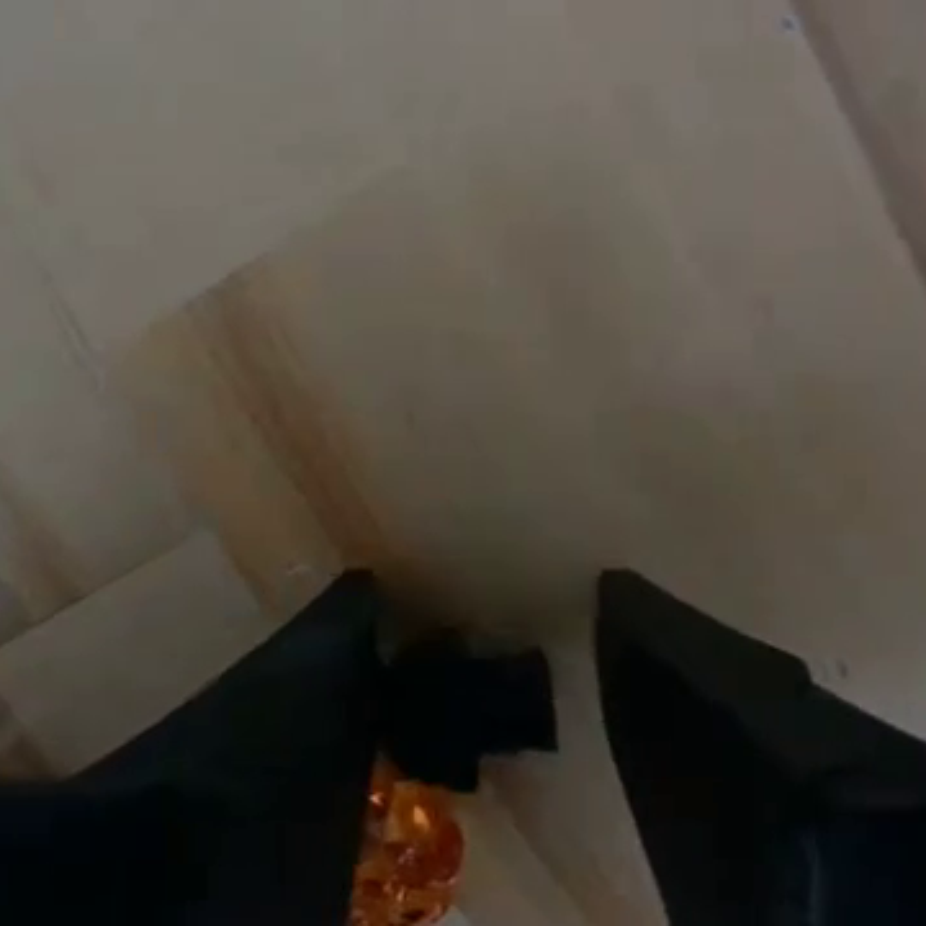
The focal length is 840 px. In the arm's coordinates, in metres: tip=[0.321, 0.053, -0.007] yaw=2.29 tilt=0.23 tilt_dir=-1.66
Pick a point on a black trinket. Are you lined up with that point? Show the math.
Black trinket: at (464, 708)
Where the gripper would land: (507, 615)
Gap right in the image ≈ -0.004 m
Gap up in the image ≈ -0.007 m
Image right, in the arm's axes = (cos(yaw), sin(yaw)) = (cos(2.29), sin(2.29)) = (-0.659, 0.752)
Image up, in the arm's axes = (-sin(yaw), cos(yaw)) = (-0.752, -0.659)
Move = gap right × image right + gap up × image up = -0.004 × (-0.659, 0.752) + (-0.007) × (-0.752, -0.659) = (0.008, 0.002) m
New position = tip + move = (0.321, 0.053) + (0.008, 0.002) = (0.329, 0.055) m
Distance to move = √(0.008² + 0.002²) = 0.008 m
Lined up (within 0.02 m)? 0.008 < 0.02, so yes
